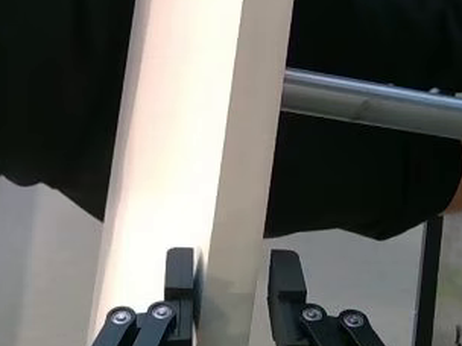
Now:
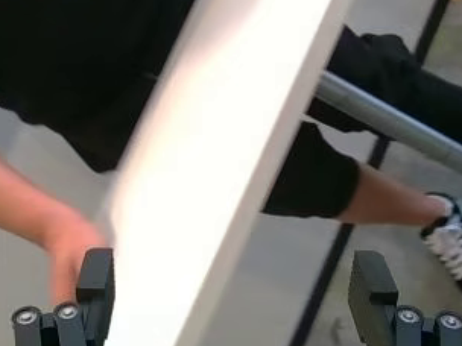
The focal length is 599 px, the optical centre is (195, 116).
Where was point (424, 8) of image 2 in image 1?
out of view
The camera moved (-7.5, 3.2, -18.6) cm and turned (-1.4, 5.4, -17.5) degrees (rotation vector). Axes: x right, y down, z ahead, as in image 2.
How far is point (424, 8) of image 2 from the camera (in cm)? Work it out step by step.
Match in image 1: out of view, so can't triangulate
Depth ≈ 159.5 cm
